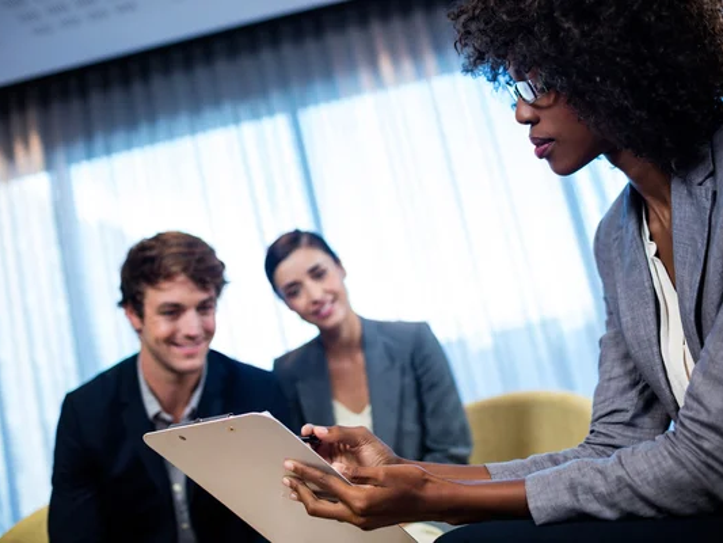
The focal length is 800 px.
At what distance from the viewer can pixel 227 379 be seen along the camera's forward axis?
2266mm

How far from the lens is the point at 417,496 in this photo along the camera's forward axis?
42.7 inches

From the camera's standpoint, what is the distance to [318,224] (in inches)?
165

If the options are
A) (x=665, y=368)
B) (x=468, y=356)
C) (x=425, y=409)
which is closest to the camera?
(x=665, y=368)

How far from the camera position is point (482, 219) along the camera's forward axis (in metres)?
4.16

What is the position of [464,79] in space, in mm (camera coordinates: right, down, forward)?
(549, -1023, 4262)

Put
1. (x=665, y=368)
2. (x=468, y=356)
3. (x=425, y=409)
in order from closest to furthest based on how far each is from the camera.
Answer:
(x=665, y=368), (x=425, y=409), (x=468, y=356)

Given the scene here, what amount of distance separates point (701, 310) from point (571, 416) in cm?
106

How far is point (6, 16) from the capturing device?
141 inches

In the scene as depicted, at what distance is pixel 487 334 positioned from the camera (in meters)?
4.06

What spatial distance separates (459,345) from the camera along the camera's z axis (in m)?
4.06

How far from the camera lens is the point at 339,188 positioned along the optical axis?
420 centimetres

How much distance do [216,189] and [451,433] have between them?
2.29 meters

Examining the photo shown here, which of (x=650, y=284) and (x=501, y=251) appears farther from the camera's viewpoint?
(x=501, y=251)

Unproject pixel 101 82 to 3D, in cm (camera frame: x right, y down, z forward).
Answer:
(-141, -103, 435)

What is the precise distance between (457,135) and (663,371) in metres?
3.13

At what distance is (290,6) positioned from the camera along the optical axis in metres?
3.94

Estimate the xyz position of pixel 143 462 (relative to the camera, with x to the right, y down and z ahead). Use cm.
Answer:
(-58, 50, 212)

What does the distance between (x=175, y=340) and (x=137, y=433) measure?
0.94 feet

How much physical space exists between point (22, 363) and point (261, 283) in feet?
4.39

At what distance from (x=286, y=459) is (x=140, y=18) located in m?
3.20

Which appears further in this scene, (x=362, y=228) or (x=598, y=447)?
(x=362, y=228)

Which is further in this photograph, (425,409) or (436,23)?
(436,23)
